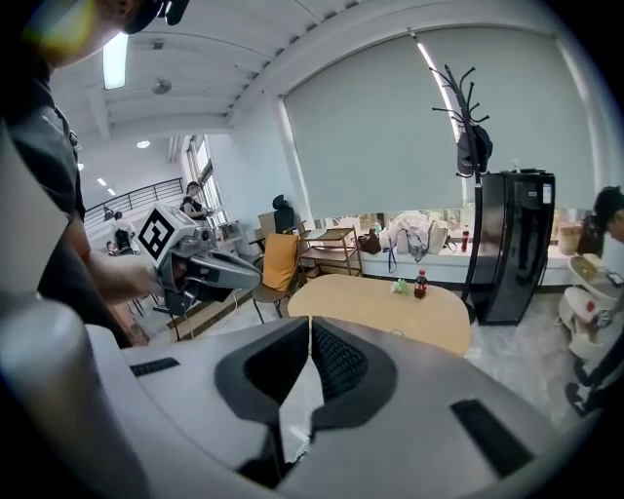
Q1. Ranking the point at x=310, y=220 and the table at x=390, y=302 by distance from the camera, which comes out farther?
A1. The point at x=310, y=220.

